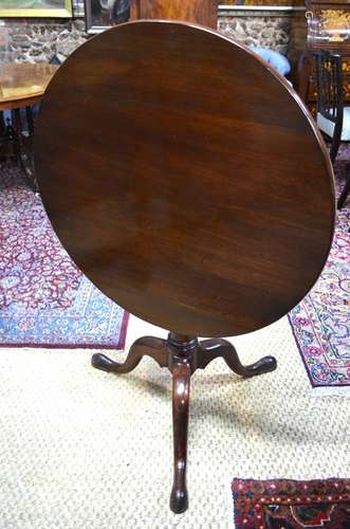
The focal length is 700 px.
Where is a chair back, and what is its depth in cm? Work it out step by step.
Location: (329, 87)
Opposite edges: (326, 51), (336, 127)
Size in pixels = √((336 - 326)² + (127 - 51)²) = 77 px
True size ≈ 43.0 cm
Distance from the camera = focal length · true size / size in pixels = 700 · 43.0 / 77 = 390.9 cm
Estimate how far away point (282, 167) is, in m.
1.65
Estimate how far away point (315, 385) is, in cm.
246.1
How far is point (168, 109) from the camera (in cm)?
170.4
